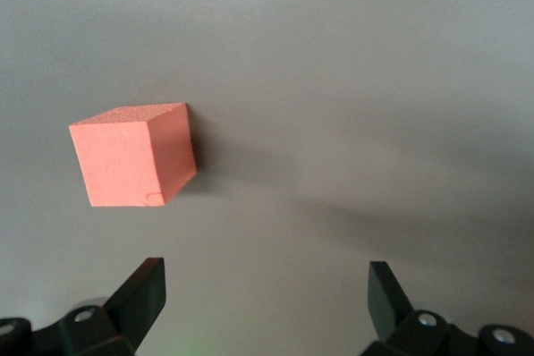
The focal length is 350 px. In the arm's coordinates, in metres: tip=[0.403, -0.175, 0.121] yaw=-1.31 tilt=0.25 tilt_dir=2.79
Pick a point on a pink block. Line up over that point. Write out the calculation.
Pink block: pixel (134, 150)
Where the gripper would land: (298, 178)
Error right in the image ≈ -0.103 m
Error up in the image ≈ 0.040 m
Image right, in the arm's axes = (cos(yaw), sin(yaw)) = (cos(-1.31), sin(-1.31)) = (0.258, -0.966)
Image up, in the arm's axes = (-sin(yaw), cos(yaw)) = (0.966, 0.258)
Move = error right * image right + error up * image up = -0.103 * (0.258, -0.966) + 0.040 * (0.966, 0.258) = (0.012, 0.110) m
New position = tip + move = (0.403, -0.175) + (0.012, 0.110) = (0.415, -0.065) m
Distance to move = sqrt(0.012^2 + 0.110^2) = 0.111 m
Lined up already (within 0.02 m)? 0.111 >= 0.02, so no
